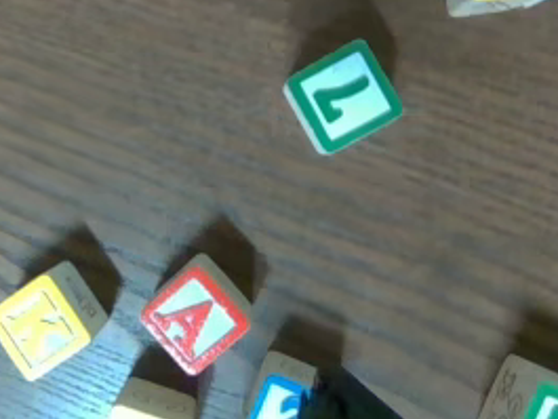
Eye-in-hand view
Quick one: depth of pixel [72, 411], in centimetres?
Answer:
27.5 cm
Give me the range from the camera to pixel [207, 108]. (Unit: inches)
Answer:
10.5 in
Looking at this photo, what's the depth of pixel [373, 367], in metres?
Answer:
0.278 m
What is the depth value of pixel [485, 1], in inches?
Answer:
9.5 in
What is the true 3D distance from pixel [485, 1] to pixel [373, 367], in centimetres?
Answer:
13.9 cm
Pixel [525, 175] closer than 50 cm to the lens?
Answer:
Yep
